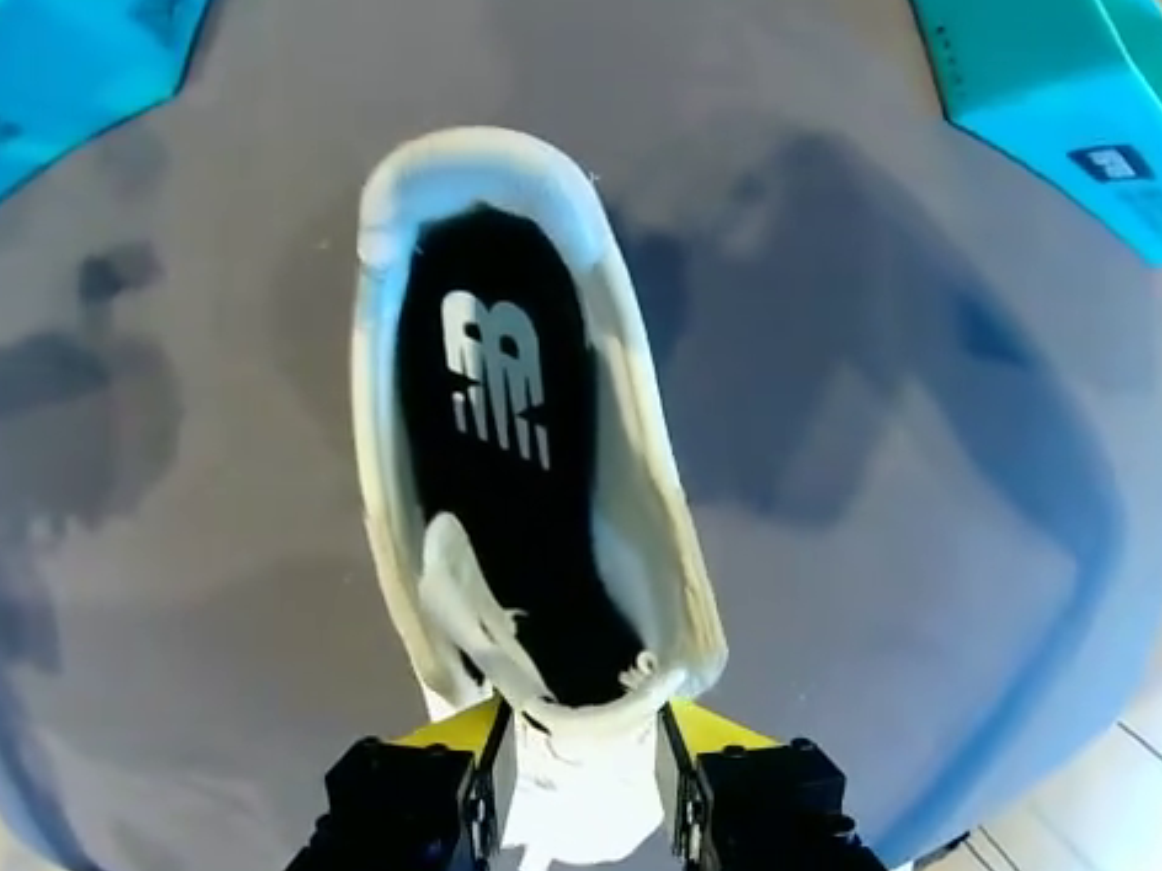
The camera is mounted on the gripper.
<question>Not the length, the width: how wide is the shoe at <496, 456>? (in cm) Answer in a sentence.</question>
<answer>From the image, the width of the shoe at <496, 456> is estimated at 7.4 cm.</answer>
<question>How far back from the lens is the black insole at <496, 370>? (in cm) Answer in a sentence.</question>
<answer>From where the picture was taken, the black insole at <496, 370> is about 15.4 cm away.</answer>
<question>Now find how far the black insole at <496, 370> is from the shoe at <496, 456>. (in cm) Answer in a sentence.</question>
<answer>The real-world distance between the shoe at <496, 456> and the black insole at <496, 370> is approximately 2.8 cm.</answer>
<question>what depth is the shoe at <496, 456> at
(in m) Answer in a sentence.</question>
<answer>The distance from the camera to the shoe at <496, 456> is 0.165 m.</answer>
